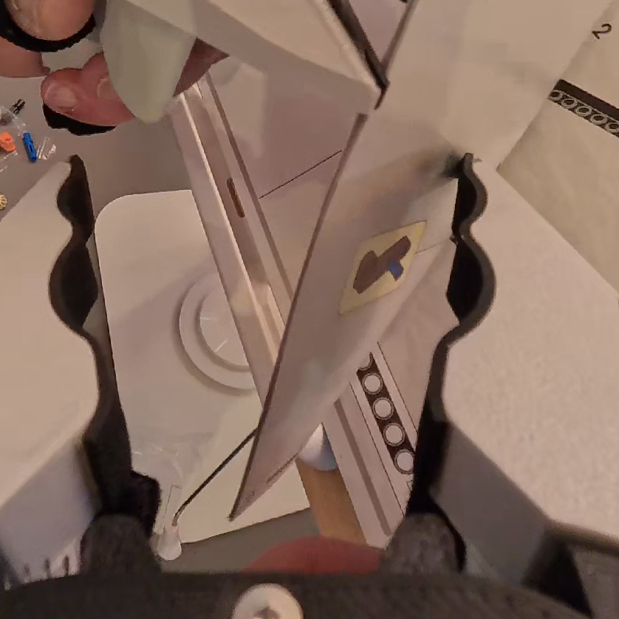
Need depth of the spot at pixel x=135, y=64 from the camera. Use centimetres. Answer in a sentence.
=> The camera sees the spot at pixel x=135, y=64 at a depth of 12.6 centimetres.
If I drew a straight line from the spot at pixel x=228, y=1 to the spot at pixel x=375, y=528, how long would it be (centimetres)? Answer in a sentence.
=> Measured in 3D, the distance from the spot at pixel x=228, y=1 to the spot at pixel x=375, y=528 is 15.2 centimetres.
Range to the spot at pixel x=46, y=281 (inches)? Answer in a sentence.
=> Along the camera's viewing axis, the spot at pixel x=46, y=281 is 3.5 inches out.
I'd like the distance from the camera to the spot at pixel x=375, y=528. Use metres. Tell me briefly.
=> The spot at pixel x=375, y=528 sits 0.188 metres from the camera.
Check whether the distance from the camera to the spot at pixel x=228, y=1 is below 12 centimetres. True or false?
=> True.
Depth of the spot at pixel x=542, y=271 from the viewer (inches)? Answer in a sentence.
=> Along the camera's viewing axis, the spot at pixel x=542, y=271 is 3.8 inches out.
